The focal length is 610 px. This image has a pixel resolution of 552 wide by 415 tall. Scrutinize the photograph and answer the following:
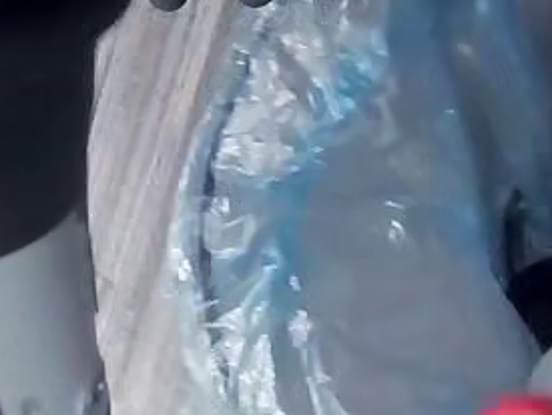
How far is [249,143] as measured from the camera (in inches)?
8.44

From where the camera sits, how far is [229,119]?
211 mm

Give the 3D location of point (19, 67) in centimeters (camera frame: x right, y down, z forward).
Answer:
(-2.4, -1.3, 5.4)

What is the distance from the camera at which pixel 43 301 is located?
0.257ft

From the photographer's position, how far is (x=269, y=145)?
0.707 ft

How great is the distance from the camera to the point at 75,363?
0.087 metres

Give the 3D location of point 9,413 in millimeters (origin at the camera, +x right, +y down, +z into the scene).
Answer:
(-36, 28, 81)

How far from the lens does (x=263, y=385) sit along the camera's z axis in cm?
21.8

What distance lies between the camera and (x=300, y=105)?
0.714ft

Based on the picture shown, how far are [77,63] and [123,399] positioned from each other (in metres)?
0.664

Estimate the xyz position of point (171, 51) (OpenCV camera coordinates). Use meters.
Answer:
(-0.116, -0.176, 0.657)

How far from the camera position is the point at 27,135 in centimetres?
6.1

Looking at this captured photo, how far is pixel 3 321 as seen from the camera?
76 millimetres
